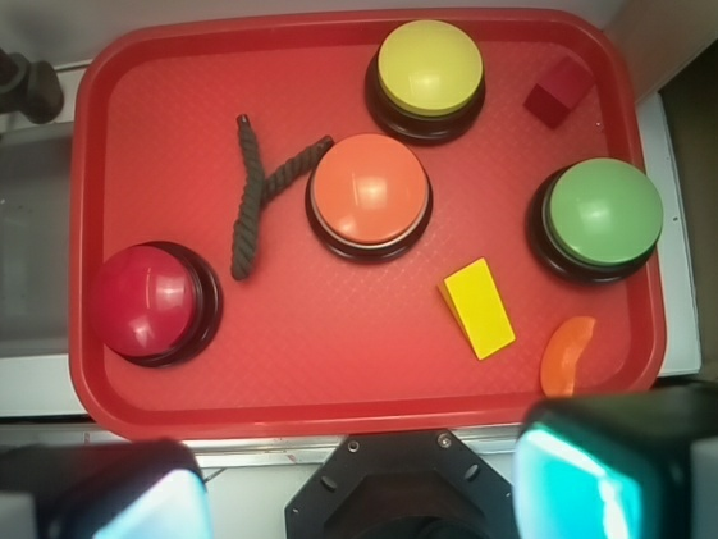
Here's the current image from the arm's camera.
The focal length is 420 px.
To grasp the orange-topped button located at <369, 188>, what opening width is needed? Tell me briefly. I'd say 3.0 inches.
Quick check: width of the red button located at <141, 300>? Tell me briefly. That'd be about 2.6 inches.
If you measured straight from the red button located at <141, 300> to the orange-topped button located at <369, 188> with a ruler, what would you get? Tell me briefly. 6.0 inches
